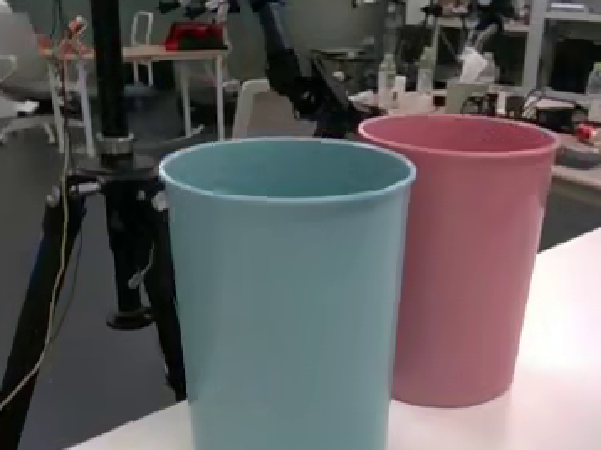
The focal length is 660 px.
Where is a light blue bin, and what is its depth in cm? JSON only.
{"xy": [289, 319], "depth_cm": 38.6}
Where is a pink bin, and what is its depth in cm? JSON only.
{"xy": [465, 252], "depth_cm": 50.4}
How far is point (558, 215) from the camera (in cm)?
385.0
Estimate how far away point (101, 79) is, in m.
0.770
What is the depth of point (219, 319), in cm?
39.5
